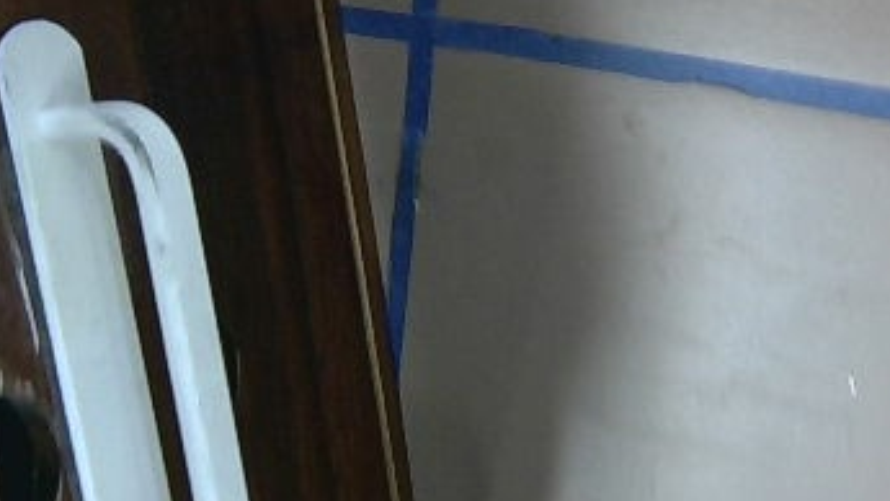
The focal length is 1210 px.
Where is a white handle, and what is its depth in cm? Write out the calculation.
Position in the image: (58, 125)
Edges: (49, 344), (213, 311)
Size in pixels = sqrt((213 - 49)**2 + (344 - 311)**2) = 167 px
Real size ~ 4.0 cm
Distance = focal length * real size / size in pixels = 1210 * 4.0 / 167 = 29.0 cm
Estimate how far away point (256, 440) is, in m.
0.372
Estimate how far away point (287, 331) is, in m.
0.393
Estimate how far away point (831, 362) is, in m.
0.404
